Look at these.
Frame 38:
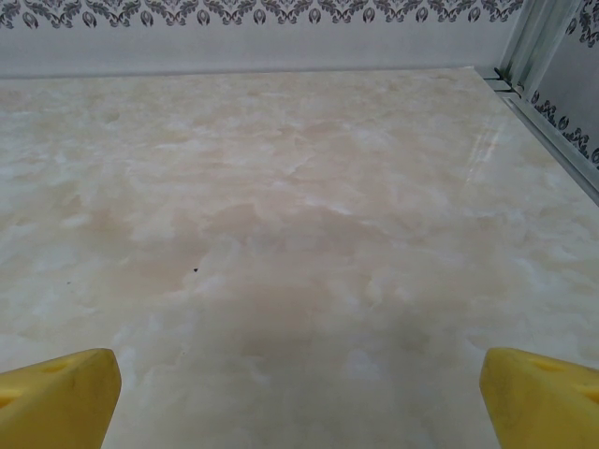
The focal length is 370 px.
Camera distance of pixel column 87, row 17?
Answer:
38.2 centimetres
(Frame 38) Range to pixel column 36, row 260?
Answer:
21.9 centimetres
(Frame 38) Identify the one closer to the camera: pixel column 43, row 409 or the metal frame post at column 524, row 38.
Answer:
Pixel column 43, row 409
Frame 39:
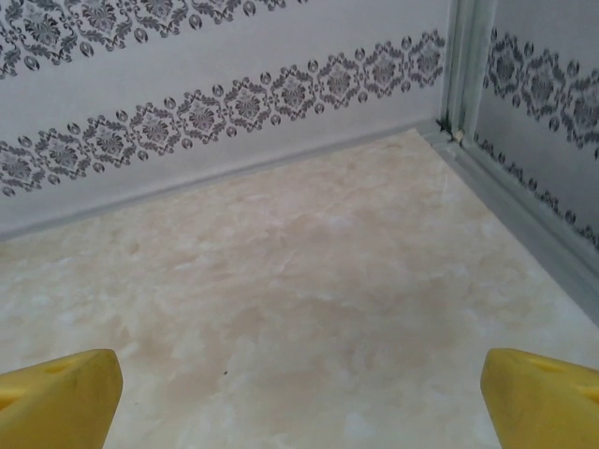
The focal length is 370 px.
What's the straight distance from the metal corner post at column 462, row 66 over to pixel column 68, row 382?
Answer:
52.5 centimetres
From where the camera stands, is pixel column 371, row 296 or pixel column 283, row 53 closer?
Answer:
Pixel column 371, row 296
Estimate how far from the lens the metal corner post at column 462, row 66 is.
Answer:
46.6 centimetres
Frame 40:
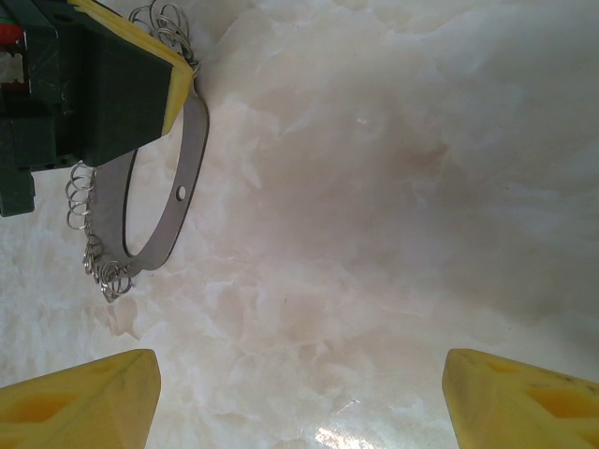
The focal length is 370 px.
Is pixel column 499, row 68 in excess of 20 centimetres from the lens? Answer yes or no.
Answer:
No
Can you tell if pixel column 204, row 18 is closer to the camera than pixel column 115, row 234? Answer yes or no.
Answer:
Yes
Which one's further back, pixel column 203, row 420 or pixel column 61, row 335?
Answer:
Pixel column 61, row 335
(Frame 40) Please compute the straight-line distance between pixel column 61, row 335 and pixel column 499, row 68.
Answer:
35.2 centimetres
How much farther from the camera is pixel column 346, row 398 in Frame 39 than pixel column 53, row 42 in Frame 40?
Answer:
14.3 centimetres
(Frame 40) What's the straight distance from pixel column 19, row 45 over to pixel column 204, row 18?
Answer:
12.2 centimetres
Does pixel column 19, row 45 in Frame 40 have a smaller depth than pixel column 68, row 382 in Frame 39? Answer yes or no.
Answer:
No
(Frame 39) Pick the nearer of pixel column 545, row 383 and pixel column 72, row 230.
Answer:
Pixel column 545, row 383
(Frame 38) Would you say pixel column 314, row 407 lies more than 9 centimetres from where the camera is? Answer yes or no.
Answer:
Yes
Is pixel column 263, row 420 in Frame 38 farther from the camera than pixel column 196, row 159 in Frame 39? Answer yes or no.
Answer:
No
